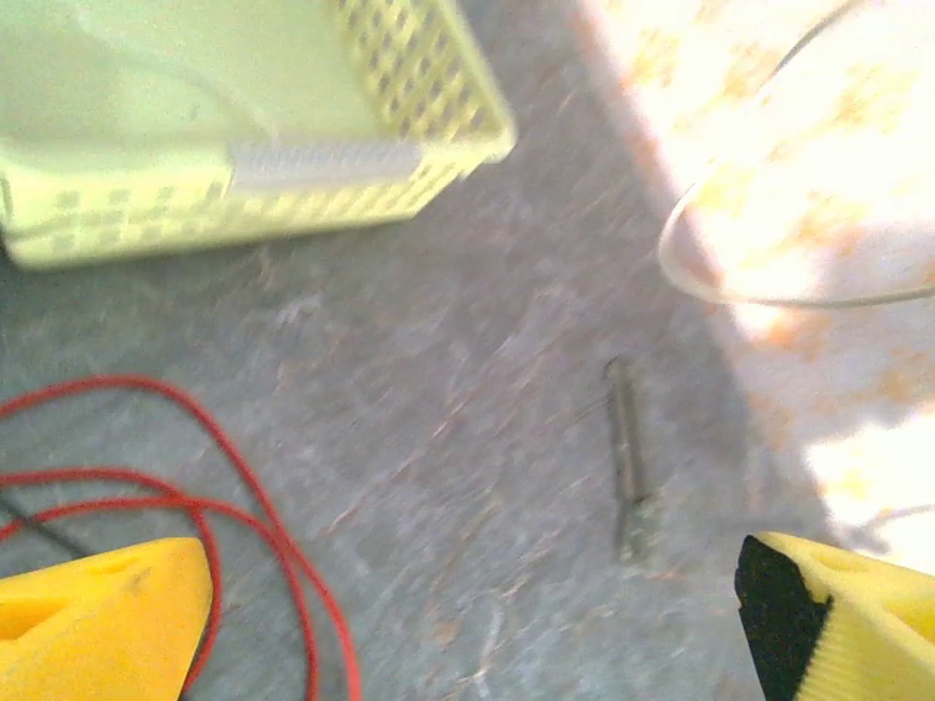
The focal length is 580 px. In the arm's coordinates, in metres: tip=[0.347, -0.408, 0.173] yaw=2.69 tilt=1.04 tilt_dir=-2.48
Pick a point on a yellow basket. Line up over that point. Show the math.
Yellow basket: pixel (219, 123)
Spot straight below the gripper: (213, 593)
Error right in the image ~ -0.034 m
Error up in the image ~ 0.210 m
Image right, in the arm's axes = (cos(yaw), sin(yaw)) = (cos(2.69), sin(2.69)) = (-0.900, 0.436)
Image up, in the arm's axes = (-sin(yaw), cos(yaw)) = (-0.436, -0.900)
Move = error right * image right + error up * image up = -0.034 * (-0.900, 0.436) + 0.210 * (-0.436, -0.900) = (-0.061, -0.204) m
Goal = tip + move = (0.347, -0.408) + (-0.061, -0.204) = (0.286, -0.612) m
Length of the move = sqrt((-0.061)**2 + (-0.204)**2) = 0.213 m
Lined up already (within 0.02 m)? 0.213 >= 0.02, so no
